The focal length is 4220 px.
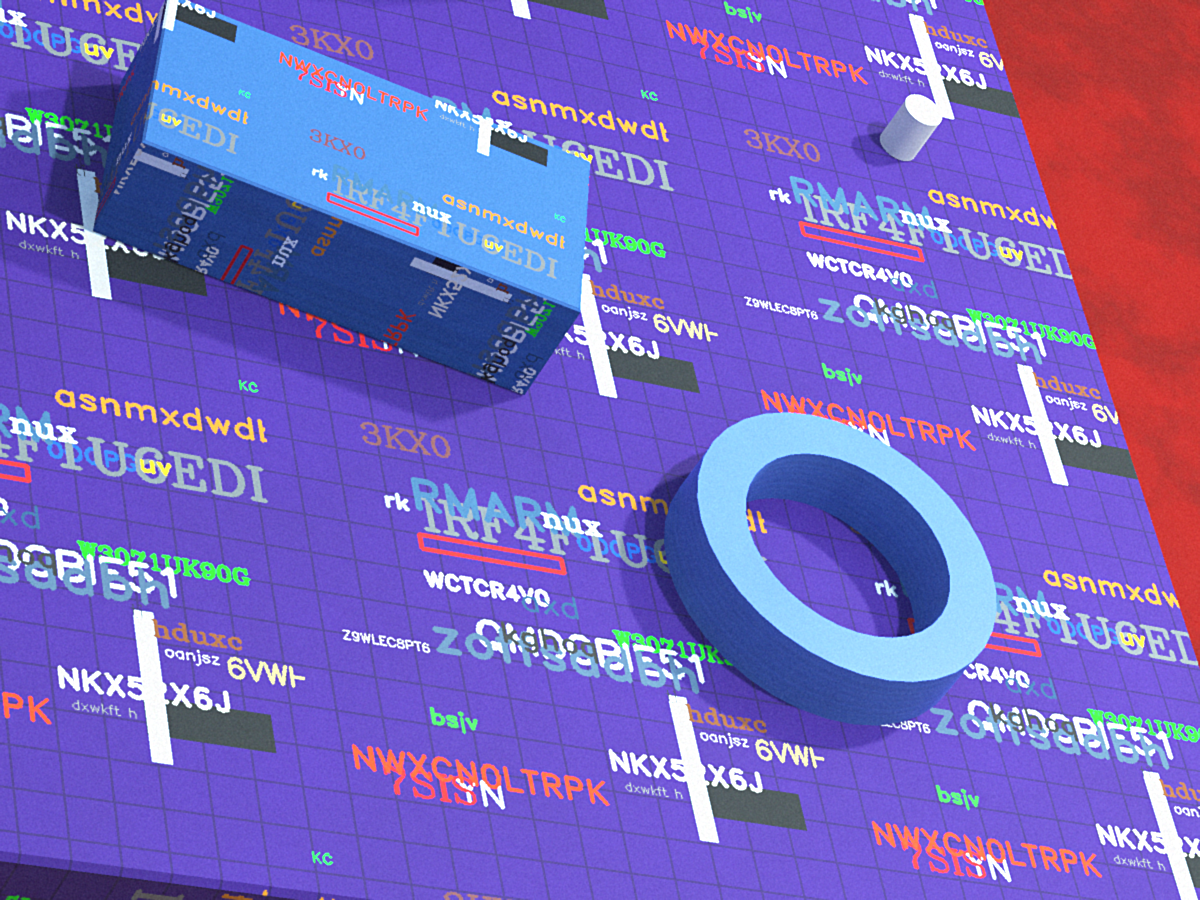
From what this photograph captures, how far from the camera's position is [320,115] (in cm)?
136.5

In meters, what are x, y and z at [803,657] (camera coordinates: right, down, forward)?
(0.065, 0.066, 1.338)

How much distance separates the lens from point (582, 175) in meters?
1.41

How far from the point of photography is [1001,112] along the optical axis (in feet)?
5.32

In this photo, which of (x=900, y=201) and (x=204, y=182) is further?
(x=900, y=201)

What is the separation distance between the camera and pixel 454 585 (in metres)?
1.32

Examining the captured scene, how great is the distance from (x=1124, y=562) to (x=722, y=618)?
195mm

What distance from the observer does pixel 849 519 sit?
55.93 inches

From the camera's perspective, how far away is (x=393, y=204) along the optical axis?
1352 millimetres

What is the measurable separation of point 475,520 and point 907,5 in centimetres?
39.0

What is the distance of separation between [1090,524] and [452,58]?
0.28 meters

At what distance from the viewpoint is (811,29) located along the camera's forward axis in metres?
1.60

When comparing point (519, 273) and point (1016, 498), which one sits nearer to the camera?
point (519, 273)

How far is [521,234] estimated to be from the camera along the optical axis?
137.2 cm

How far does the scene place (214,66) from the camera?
135.6 centimetres

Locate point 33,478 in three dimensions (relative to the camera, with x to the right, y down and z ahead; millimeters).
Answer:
(-170, 9, 1265)

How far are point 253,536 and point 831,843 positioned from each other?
0.672 feet

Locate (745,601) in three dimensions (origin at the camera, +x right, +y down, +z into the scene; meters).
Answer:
(0.046, 0.048, 1.339)

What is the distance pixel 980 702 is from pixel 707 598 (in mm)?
108

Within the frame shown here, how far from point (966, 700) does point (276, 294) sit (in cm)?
26.3

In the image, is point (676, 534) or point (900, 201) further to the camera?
point (900, 201)
